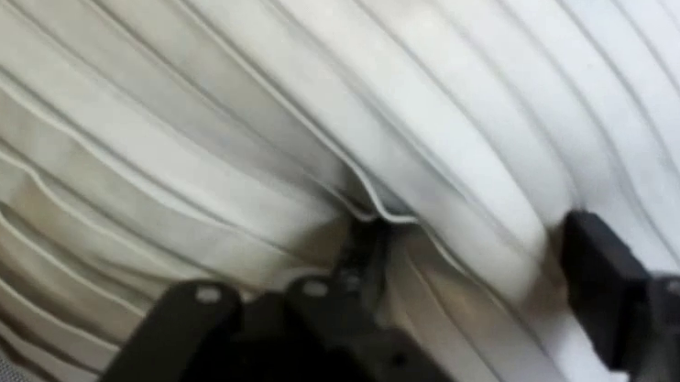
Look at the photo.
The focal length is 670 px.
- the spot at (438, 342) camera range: 17.1cm.
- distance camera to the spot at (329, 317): 11.5cm.
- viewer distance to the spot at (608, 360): 13.6cm.
